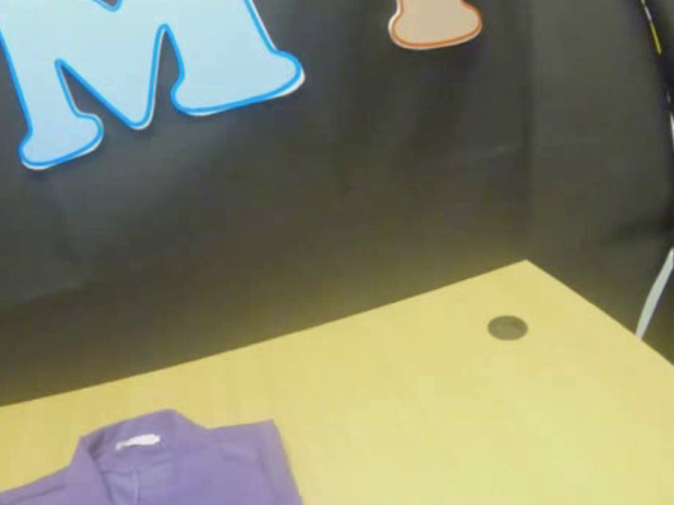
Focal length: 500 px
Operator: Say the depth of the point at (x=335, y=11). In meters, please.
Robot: 0.541m
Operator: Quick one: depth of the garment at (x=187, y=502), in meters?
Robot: 0.399m
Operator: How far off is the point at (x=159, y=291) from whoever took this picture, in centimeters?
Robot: 60.1cm
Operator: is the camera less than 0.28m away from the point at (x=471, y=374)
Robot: Nope
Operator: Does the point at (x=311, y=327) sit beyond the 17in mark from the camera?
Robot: Yep
